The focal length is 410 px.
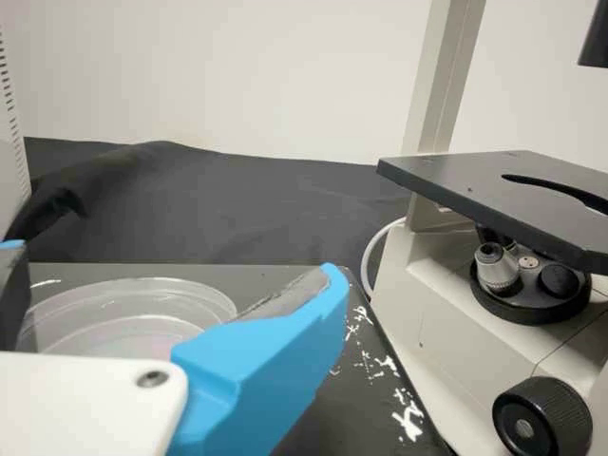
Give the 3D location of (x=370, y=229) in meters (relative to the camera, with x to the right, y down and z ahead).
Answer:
(0.100, 0.003, 0.626)

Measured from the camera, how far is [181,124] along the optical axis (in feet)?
3.14

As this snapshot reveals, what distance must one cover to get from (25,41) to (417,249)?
954mm

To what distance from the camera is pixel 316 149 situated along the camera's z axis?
97.9 cm

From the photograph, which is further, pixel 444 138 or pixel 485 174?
pixel 444 138

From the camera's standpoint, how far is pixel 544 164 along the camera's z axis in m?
0.35

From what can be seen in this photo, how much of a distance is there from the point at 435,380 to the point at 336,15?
77.9 centimetres

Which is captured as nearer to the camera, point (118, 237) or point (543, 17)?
point (118, 237)

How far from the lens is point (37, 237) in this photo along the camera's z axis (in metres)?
0.48

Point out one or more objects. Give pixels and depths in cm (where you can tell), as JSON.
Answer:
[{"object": "white microscope", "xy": [456, 313], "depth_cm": 30.4}, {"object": "clear petri dish", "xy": [123, 317]}]

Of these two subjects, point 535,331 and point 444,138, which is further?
point 444,138

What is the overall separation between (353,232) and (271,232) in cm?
12.3

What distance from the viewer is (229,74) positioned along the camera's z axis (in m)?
0.91

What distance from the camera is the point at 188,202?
0.67m

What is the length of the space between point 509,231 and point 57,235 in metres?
0.49

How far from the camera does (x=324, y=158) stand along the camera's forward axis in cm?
98.7

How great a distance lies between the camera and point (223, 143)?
3.200 feet

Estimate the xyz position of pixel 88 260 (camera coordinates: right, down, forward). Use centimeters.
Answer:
(-25.2, 3.9, 48.6)
